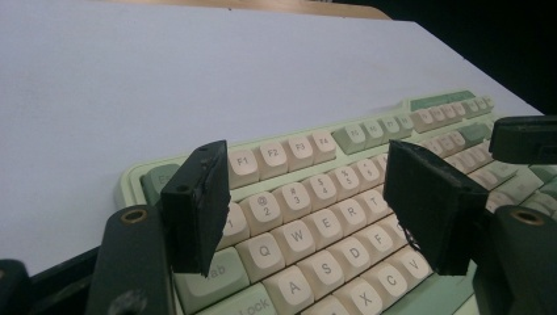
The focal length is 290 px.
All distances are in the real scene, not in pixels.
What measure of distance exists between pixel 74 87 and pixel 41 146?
56mm

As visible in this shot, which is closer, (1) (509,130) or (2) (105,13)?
(1) (509,130)

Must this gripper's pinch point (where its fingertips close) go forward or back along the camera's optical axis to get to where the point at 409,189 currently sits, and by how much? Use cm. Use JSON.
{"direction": "back", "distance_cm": 3.5}

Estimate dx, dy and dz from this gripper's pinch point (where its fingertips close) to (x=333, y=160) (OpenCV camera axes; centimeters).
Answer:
(2.4, 0.0, 6.9)

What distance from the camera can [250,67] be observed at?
0.912 ft

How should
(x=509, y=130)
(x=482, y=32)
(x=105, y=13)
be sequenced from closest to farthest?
(x=509, y=130), (x=105, y=13), (x=482, y=32)

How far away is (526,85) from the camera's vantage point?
0.495m

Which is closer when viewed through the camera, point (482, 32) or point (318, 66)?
point (318, 66)

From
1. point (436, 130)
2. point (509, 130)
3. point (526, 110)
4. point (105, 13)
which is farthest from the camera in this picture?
point (526, 110)

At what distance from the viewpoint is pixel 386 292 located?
13.2 centimetres

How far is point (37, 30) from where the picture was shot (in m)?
0.225

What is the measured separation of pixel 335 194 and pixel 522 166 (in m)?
0.209

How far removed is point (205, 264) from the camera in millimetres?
82

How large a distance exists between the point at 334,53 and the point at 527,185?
9.33 inches

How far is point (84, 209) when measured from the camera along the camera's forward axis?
0.146m

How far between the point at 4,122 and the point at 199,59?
14.7 centimetres

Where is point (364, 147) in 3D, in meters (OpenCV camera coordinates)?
(0.059, -0.007, 0.197)

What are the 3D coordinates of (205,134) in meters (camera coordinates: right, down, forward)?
(-0.052, -0.017, 0.205)

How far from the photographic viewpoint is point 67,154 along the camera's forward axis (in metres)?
0.163

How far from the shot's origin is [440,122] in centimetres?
24.4

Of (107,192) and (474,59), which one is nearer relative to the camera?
(107,192)

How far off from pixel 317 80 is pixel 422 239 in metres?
0.250

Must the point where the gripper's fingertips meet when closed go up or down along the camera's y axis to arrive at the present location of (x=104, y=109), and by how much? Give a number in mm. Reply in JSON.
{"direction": "up", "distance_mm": 35}

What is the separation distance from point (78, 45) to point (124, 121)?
0.095m

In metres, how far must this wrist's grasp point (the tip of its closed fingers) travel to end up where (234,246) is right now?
0.050

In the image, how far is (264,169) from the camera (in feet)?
0.502

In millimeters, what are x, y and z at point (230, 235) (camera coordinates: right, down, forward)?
(-21, 34, 124)
